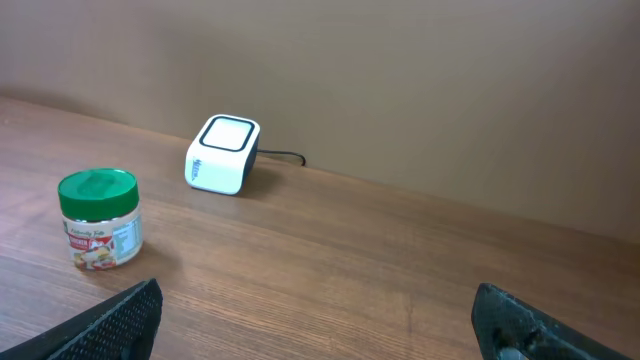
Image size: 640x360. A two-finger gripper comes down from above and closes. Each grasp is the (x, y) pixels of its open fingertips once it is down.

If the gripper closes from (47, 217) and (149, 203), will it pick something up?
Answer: Yes

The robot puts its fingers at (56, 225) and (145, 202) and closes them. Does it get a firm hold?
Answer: Yes

